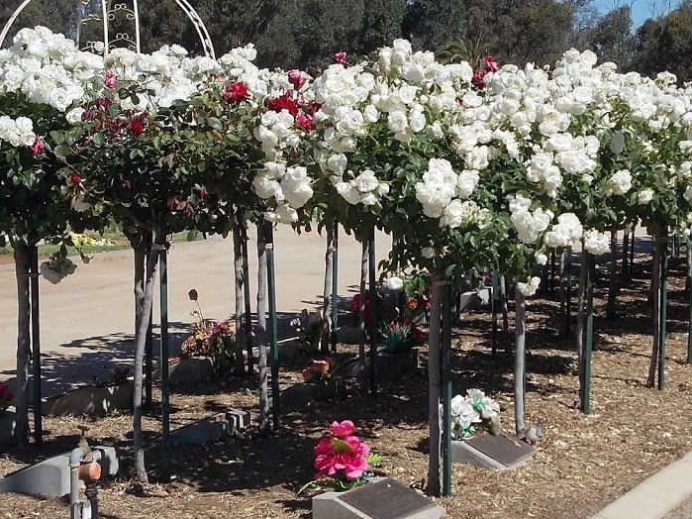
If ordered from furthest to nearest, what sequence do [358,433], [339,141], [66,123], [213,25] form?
[213,25] → [358,433] → [66,123] → [339,141]

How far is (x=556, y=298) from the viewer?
13.0 m

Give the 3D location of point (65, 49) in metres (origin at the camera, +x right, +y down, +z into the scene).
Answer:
(-1.55, -1.17, 6.09)

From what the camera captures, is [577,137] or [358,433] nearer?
[577,137]

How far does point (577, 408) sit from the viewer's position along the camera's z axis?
786 centimetres

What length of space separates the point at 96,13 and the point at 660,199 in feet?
18.2

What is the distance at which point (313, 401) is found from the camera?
8074 mm

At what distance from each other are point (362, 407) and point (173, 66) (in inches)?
117

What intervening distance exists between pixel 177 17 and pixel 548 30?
34.6 ft

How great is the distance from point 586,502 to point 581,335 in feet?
8.36

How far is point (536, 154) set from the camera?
5.42 meters

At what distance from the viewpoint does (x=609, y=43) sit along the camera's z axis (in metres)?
34.1

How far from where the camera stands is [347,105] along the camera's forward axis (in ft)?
16.7

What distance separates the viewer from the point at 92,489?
5.11 m

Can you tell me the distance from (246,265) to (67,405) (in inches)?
78.7

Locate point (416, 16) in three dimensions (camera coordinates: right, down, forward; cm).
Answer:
(207, -711, 3176)

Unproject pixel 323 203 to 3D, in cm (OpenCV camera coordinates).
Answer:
(-11, -28, 543)

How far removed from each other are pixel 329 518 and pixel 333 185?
65.7 inches

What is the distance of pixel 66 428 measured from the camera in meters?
7.52

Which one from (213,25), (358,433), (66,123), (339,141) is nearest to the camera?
(339,141)

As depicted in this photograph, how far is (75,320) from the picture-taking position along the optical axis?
39.3 feet

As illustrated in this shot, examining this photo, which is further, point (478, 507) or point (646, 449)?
point (646, 449)
